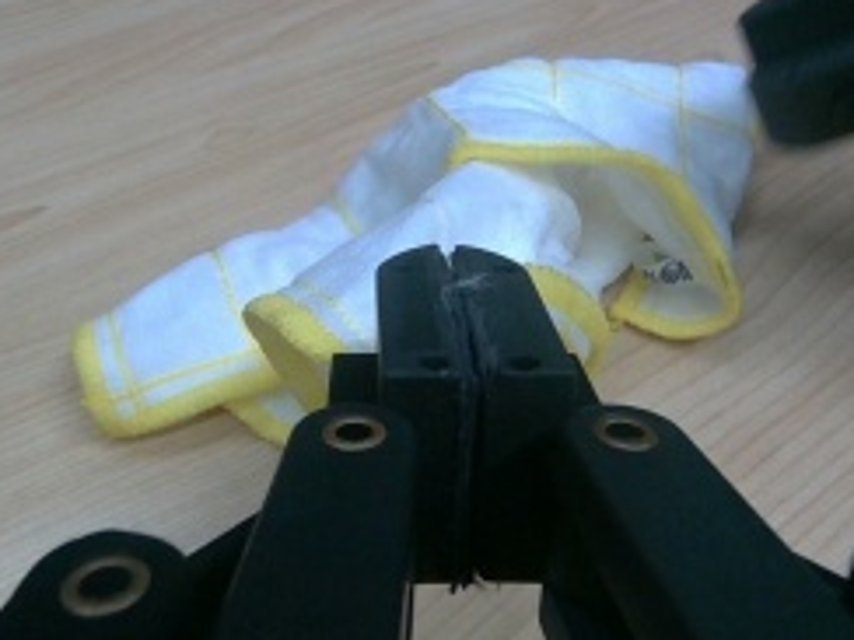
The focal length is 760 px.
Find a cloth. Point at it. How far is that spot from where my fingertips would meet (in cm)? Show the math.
Where the fingertips would meet: pixel (439, 337), depth ≈ 11.4 cm
Cloth: pixel (568, 162), depth ≈ 19.3 cm
Ahead = object depth - fingertip depth = 19.3 - 11.4 = 7.9 cm
Right of the fingertips ≈ 4.0 cm
Down from the fingertips ≈ -3.9 cm
Distance = √(ahead² + right² + down²) = √(7.9² + 4.0² + (-3.9)²) = 9.7 cm
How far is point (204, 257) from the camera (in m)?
0.22
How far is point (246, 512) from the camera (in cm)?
19.2
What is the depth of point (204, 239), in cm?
26.0
